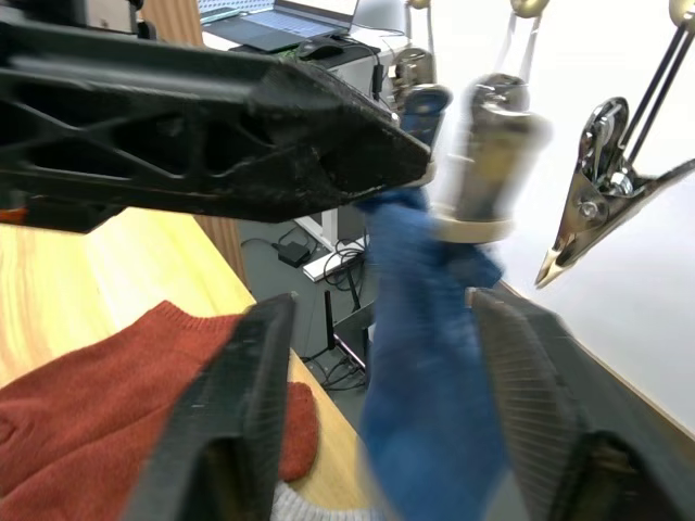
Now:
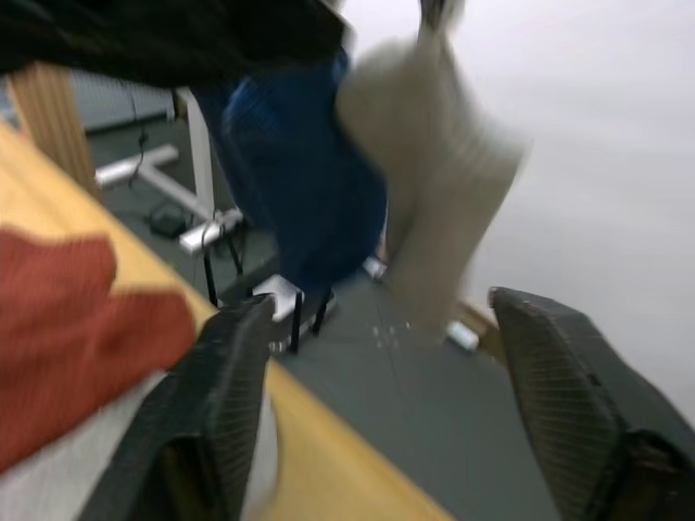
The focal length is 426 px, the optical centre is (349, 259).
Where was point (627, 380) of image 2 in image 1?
on the gripper
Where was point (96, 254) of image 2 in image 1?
hidden
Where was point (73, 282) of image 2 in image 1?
hidden
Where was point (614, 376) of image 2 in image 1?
on the gripper
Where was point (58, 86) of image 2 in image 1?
hidden
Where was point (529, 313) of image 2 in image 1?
on the gripper
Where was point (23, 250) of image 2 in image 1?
[175, 326]
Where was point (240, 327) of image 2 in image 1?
on the gripper
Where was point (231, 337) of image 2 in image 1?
on the gripper
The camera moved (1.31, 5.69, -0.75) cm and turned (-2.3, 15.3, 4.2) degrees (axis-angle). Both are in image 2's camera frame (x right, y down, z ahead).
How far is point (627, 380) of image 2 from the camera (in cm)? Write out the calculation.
Same point in image 1: it moves with the camera, so can't triangulate
Depth ~ 6.5 cm
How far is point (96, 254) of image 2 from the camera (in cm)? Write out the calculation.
Same point in image 1: hidden, so can't triangulate
Depth ~ 28.7 cm
